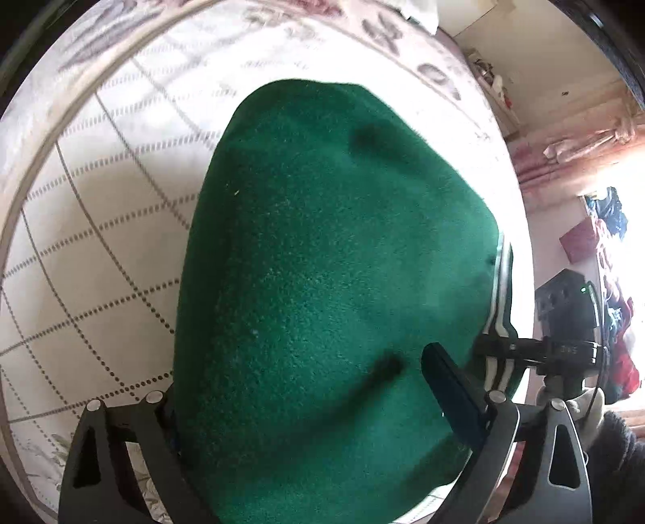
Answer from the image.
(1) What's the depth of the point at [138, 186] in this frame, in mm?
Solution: ~145 millimetres
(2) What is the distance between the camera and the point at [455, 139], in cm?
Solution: ~37.9 centimetres
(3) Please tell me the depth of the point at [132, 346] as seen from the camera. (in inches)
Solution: ~5.1 inches
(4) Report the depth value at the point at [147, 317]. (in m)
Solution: ~0.139 metres
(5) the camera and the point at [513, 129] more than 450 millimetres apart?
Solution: yes
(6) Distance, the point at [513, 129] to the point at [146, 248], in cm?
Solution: ~172.6 centimetres
